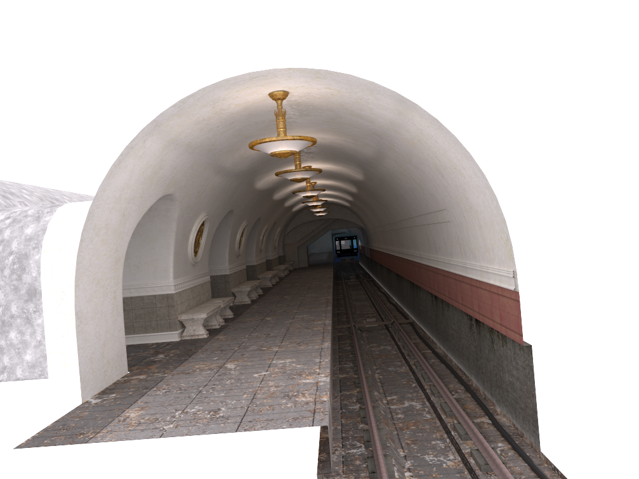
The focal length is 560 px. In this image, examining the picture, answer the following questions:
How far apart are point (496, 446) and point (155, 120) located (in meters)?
6.05

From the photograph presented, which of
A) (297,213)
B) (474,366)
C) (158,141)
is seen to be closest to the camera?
(158,141)

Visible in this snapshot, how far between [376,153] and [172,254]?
15.4 ft

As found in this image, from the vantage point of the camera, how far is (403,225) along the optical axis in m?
16.9

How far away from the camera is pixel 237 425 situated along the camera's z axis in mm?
5758

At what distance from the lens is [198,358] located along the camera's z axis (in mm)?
9416

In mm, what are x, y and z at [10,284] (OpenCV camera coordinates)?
(-4860, 708, 8854)

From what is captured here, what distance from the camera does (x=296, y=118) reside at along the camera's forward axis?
10091mm

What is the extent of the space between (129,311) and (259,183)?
6191mm

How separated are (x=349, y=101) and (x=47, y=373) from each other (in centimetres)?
629

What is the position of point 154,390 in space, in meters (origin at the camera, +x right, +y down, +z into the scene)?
(-2.20, 2.01, 7.51)

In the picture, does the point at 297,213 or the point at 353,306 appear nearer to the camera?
the point at 353,306

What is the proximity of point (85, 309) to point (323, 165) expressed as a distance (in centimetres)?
1011

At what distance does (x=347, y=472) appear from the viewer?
684 cm

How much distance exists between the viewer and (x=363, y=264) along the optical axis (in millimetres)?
48207

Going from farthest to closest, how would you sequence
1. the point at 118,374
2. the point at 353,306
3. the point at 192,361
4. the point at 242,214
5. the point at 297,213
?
the point at 297,213 → the point at 353,306 → the point at 242,214 → the point at 192,361 → the point at 118,374

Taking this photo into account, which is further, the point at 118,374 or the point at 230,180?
the point at 230,180

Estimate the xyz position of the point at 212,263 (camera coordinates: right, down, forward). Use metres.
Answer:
(-3.32, 0.75, 17.52)

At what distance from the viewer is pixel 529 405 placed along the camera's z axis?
7282 millimetres

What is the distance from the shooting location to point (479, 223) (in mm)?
8278

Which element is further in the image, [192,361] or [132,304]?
[132,304]

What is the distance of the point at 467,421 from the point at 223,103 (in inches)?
220

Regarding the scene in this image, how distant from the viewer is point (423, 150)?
8812mm
